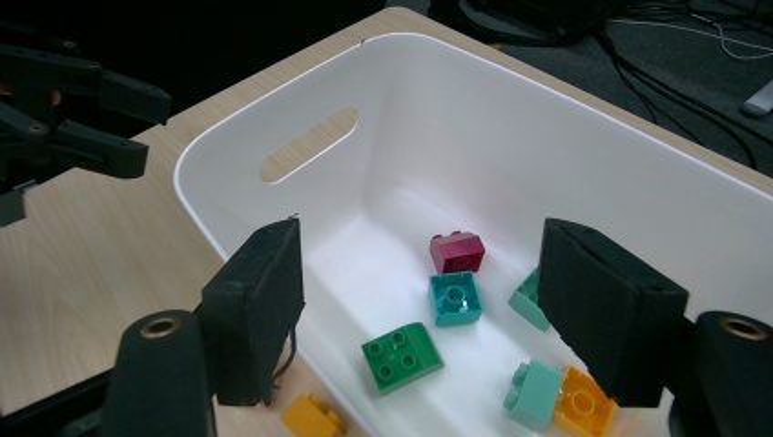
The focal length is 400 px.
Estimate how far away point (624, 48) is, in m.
1.54
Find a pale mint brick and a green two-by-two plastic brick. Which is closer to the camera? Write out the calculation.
Pale mint brick: at (533, 394), depth ≈ 22.7 cm
Green two-by-two plastic brick: at (401, 355), depth ≈ 25.8 cm
Comparison: 22.7 < 25.8
Closer: pale mint brick
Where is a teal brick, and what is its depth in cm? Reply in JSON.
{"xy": [454, 297], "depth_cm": 28.7}
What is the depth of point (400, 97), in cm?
28.7
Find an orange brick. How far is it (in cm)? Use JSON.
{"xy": [584, 401], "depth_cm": 23.5}
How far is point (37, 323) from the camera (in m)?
0.31
